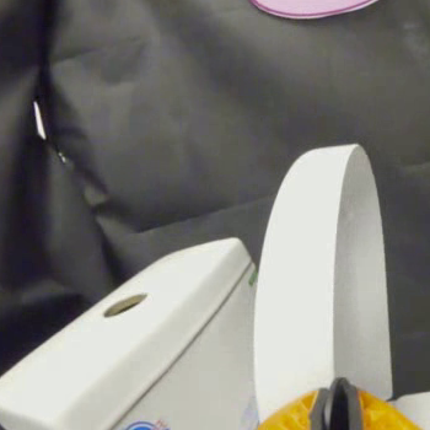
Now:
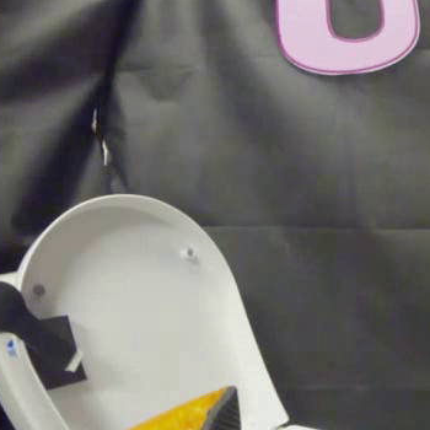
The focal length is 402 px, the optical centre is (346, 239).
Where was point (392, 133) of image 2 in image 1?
[393, 69]
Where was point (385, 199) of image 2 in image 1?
[402, 138]
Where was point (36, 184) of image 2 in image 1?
[6, 222]
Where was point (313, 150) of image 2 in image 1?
[315, 100]
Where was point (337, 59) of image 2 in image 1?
[319, 1]
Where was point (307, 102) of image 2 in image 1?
[294, 50]
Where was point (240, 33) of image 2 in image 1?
out of view
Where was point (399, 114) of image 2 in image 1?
[396, 49]
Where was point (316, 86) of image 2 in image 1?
[300, 32]
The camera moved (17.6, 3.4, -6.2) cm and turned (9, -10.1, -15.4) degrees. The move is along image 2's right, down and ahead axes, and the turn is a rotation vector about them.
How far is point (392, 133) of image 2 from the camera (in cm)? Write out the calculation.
Match in image 1: (393, 69)
Lens distortion: too large to triangulate
Depth by eye ≈ 68.4 cm
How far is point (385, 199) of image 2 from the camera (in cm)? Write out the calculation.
Match in image 1: (402, 138)
Lens distortion: too large to triangulate
Depth by eye ≈ 70.6 cm
